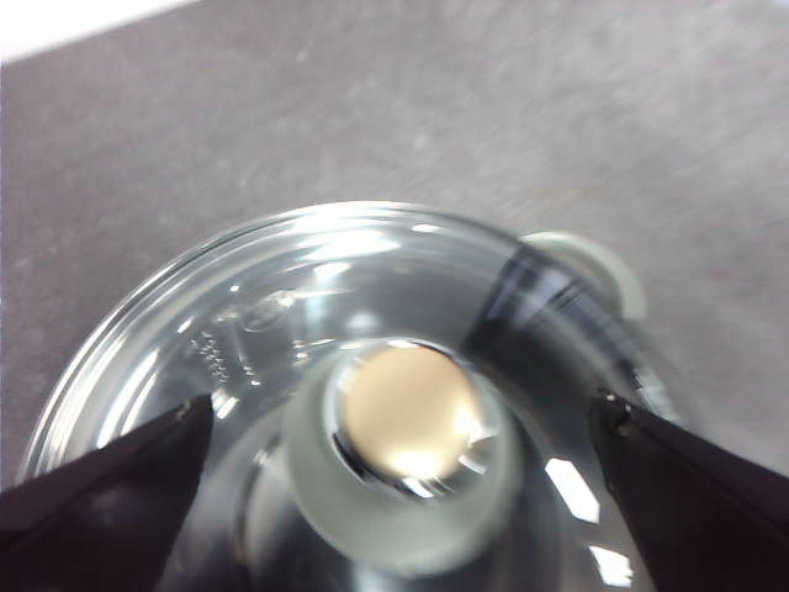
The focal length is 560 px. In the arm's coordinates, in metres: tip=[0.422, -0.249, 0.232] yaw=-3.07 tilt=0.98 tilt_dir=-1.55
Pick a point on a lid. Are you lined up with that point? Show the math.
Lid: pixel (401, 364)
Spot straight below the gripper: (395, 449)
Offset right in the picture ≈ 0.002 m
Offset up in the picture ≈ 0.026 m
Picture right, in the arm's axes = (cos(yaw), sin(yaw)) = (cos(-3.07), sin(-3.07)) = (-0.997, -0.072)
Picture up, in the arm's axes = (-sin(yaw), cos(yaw)) = (0.072, -0.997)
Move = offset right · picture right + offset up · picture up = 0.002 · (-0.997, -0.072) + 0.026 · (0.072, -0.997) = (0.000, -0.026) m
Target = tip + move = (0.422, -0.249) + (0.000, -0.026) = (0.422, -0.275) m
Length of the move = √(0.000² + (-0.026)²) = 0.026 m
Lined up (within 0.02 m)? 0.026 ≥ 0.02, so no
